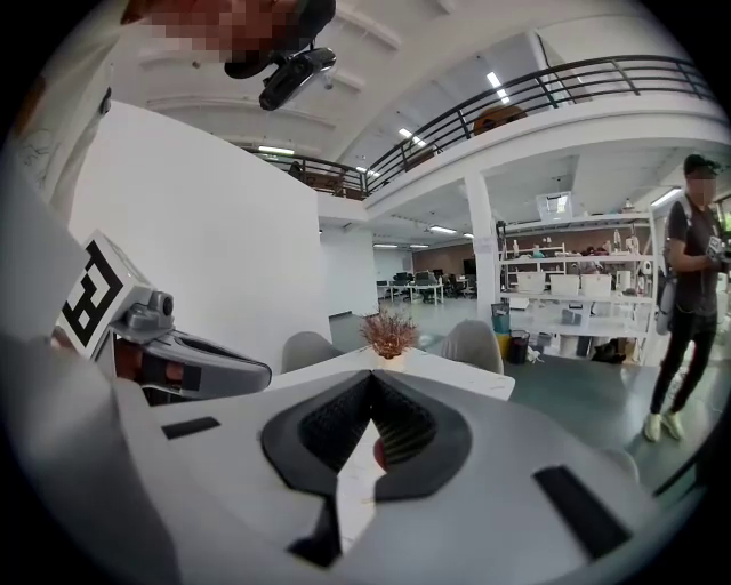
Q1. Estimate how far from the lens pixel (321,312) is. [m] Just the number.
A1. 1.59

Q2. Distance of pixel (248,235) from the lens? [m] Just the number.
A2. 1.17

Q3. Length of the straight line joining pixel (248,235) and pixel (321,312)? [m] Just the number.
A3. 0.92

Q4. which is nearer, pixel (414,247) or pixel (229,337)
A4. pixel (229,337)

